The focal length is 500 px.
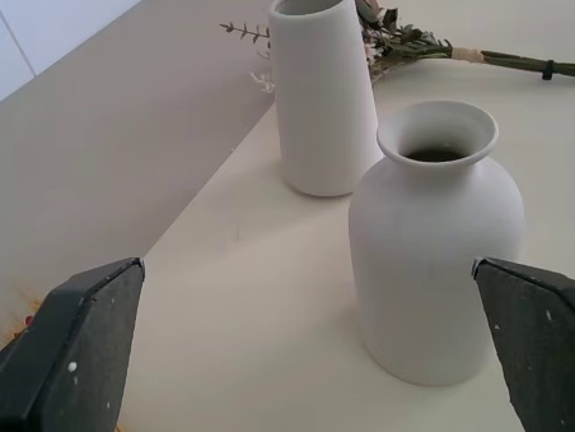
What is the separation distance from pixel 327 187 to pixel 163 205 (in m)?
0.145

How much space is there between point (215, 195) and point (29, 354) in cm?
36.4

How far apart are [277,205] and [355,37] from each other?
13.7 cm

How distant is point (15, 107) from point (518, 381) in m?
0.703

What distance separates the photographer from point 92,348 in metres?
0.071

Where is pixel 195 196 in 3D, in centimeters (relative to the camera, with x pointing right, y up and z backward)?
(-7.9, 1.6, -42.8)

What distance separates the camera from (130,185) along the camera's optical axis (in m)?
0.458

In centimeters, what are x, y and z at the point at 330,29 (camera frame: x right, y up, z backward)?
(2.6, 11.4, -31.5)

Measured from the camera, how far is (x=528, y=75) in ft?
1.550

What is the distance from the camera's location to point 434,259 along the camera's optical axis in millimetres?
206

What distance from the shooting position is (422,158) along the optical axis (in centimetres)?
22.8

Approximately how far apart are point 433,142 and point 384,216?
0.138ft

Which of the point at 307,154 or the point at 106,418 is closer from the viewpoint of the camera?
the point at 106,418

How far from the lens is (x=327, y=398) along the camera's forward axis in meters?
0.271

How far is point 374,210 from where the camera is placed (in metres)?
0.215

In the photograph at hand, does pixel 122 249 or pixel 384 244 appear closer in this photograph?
pixel 384 244

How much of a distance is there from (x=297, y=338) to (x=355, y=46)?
0.191m

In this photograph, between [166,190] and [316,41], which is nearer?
[316,41]

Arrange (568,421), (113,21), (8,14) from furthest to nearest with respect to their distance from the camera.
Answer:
1. (113,21)
2. (8,14)
3. (568,421)

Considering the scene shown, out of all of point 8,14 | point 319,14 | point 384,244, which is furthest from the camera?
point 8,14

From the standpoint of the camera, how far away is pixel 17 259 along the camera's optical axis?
40.9cm

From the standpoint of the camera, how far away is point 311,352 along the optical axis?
11.55 inches

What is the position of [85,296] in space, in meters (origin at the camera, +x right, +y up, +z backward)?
(-0.031, -0.012, -0.075)
